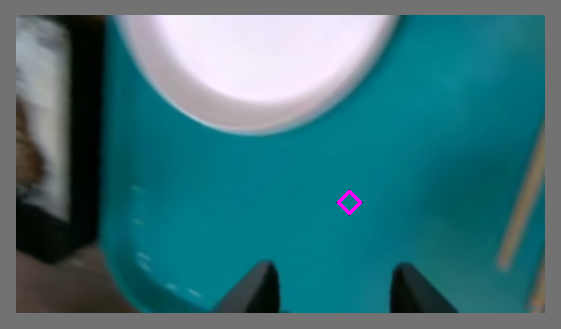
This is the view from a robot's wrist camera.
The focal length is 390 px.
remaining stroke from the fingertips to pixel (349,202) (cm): 11.3
